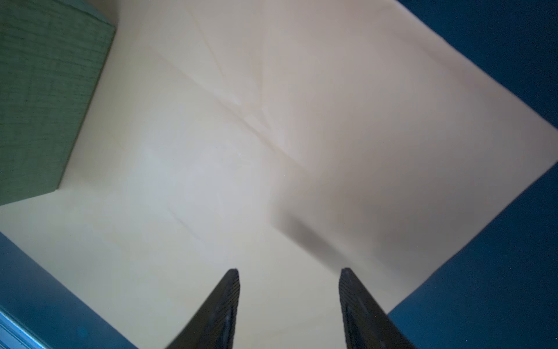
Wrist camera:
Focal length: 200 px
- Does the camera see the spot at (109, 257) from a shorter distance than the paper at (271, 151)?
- No.
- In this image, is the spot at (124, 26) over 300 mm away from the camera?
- No.
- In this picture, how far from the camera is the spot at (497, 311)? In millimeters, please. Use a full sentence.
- The distance between the lens and the spot at (497, 311) is 113 mm.
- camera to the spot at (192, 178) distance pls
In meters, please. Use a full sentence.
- The distance between the lens and the spot at (192, 178) is 0.130 m.
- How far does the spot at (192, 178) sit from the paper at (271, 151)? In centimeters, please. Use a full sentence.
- Measured in 3D, the distance from the paper at (271, 151) to the spot at (192, 178) is 5.7 cm.
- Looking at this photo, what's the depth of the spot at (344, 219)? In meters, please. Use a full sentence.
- The distance from the camera to the spot at (344, 219) is 0.118 m.
